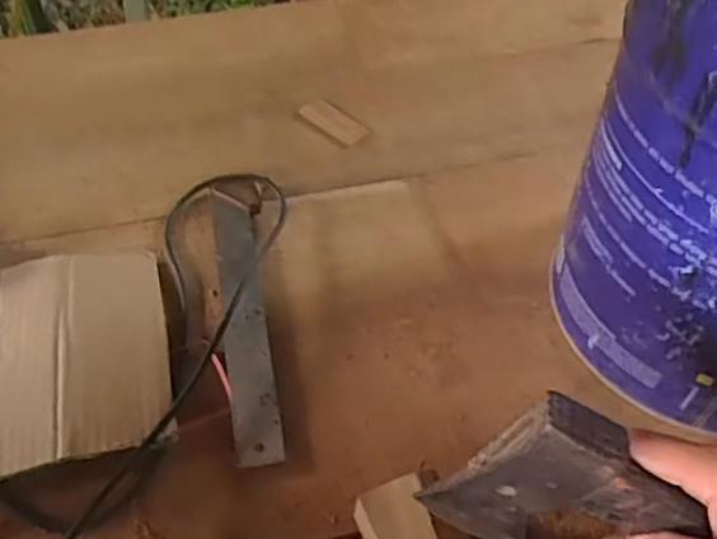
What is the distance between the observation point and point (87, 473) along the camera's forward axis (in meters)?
0.55

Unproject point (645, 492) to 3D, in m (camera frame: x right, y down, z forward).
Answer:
(0.138, 0.107, 0.363)

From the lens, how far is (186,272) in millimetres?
683

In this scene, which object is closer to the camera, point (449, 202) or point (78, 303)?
point (78, 303)

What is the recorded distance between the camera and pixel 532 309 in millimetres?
669

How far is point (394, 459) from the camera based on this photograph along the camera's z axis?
1.896 ft

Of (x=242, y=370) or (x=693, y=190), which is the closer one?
(x=693, y=190)

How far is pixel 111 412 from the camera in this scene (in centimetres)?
56.0

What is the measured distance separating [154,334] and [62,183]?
0.757 feet

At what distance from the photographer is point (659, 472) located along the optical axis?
367mm

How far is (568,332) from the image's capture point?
639 millimetres

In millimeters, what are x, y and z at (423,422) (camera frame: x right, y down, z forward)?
(52, 121, 595)

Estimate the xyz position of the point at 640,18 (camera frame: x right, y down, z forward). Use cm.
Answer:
(17.4, -15.5, 46.4)

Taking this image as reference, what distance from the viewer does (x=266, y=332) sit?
639 mm

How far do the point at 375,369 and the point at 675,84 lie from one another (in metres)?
0.32

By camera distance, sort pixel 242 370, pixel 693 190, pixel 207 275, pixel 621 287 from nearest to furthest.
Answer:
pixel 693 190, pixel 621 287, pixel 242 370, pixel 207 275

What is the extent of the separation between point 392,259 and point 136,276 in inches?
9.02

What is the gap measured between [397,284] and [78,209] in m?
0.33

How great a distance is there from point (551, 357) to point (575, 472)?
292 mm

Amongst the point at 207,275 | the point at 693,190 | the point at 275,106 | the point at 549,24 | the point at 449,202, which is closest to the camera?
the point at 693,190

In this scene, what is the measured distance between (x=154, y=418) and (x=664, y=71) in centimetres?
41.8

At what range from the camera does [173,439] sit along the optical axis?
558 mm

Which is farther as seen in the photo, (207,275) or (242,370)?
(207,275)
